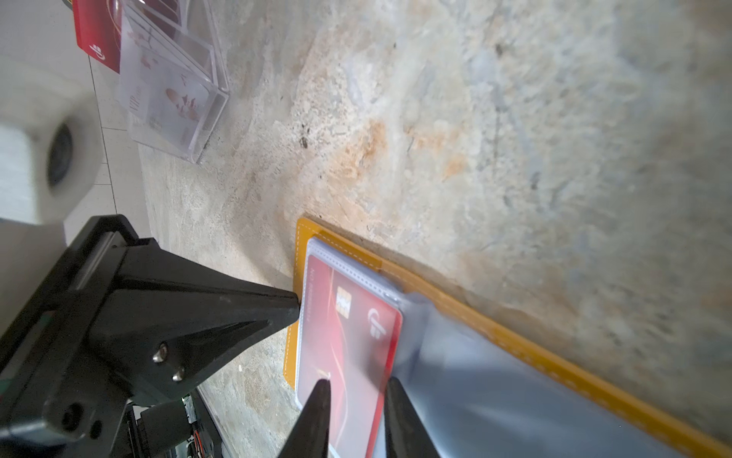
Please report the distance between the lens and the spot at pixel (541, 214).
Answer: 0.066 m
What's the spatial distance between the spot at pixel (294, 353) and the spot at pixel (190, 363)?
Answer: 0.056 m
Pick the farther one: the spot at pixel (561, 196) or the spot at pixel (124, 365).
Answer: The spot at pixel (124, 365)
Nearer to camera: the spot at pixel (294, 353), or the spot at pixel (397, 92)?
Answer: The spot at pixel (397, 92)
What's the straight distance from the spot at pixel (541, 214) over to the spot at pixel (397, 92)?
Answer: 0.059 m
